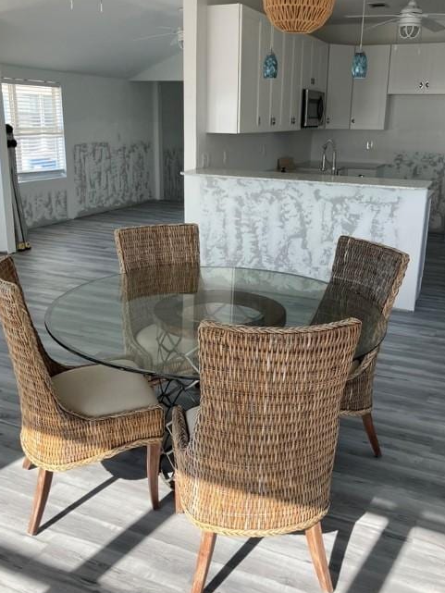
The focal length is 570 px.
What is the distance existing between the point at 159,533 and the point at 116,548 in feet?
0.54

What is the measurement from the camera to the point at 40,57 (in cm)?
716

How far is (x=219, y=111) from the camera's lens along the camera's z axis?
4.91 metres

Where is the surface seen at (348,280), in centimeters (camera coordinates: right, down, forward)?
(61, -8, 278)

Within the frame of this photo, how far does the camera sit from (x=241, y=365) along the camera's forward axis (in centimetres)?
145

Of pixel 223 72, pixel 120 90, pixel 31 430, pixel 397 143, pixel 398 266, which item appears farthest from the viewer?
pixel 120 90

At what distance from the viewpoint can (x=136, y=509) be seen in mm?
2270

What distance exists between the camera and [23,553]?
2039 millimetres

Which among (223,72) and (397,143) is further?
(397,143)

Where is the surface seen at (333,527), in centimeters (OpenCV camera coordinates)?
(42, 88, 219)

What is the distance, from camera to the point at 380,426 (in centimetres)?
289

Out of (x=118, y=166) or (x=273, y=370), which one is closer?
(x=273, y=370)

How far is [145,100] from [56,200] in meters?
2.83

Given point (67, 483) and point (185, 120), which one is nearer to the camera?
point (67, 483)

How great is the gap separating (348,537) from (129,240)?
1769mm

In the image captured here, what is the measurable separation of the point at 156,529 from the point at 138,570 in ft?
0.68

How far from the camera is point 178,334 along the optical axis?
2.17 m

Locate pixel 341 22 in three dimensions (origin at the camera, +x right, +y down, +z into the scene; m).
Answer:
(1.50, -3.44, 7.16)

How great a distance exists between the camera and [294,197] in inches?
186

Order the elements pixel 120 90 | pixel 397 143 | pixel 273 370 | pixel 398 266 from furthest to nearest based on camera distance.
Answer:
pixel 120 90 > pixel 397 143 > pixel 398 266 > pixel 273 370

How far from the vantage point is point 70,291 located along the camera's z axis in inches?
105

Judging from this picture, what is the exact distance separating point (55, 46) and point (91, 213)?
2615 millimetres

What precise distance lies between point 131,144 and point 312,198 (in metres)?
5.75
